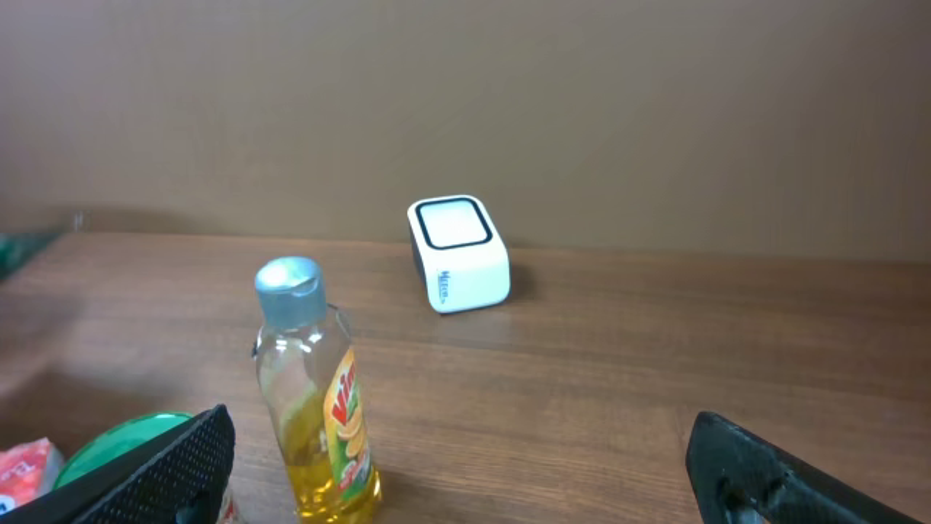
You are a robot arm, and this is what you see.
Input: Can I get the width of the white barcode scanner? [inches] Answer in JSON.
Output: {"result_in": 3.6}
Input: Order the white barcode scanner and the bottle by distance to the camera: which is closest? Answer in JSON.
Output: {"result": "bottle"}
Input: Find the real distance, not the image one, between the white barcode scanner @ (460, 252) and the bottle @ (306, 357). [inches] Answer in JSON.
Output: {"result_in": 10.7}
